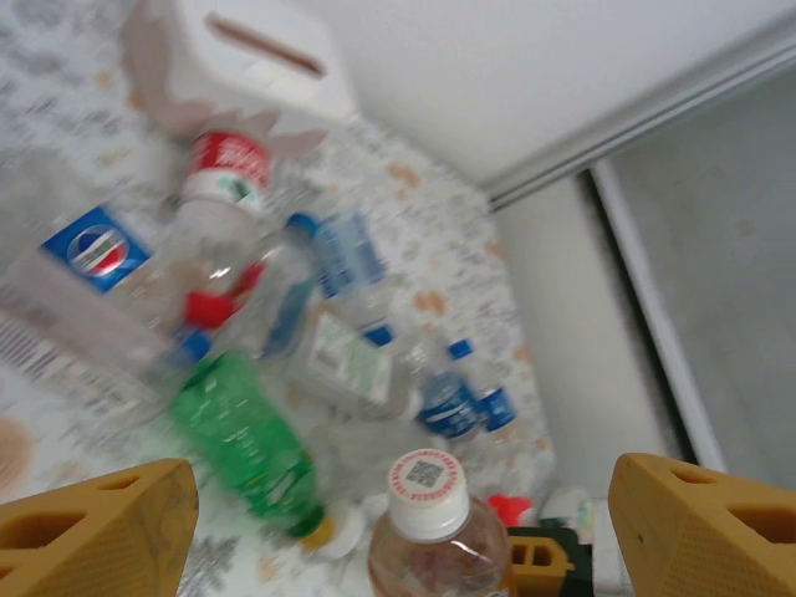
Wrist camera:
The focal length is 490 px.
After a horizontal mirror of the image, is the green bottle at (222, 411) found to the right or left of the cap at (429, 500)?
right
If I nudge the cap at (429, 500) away from the green bottle at (222, 411), which way does it travel in the photo, left or right?
right
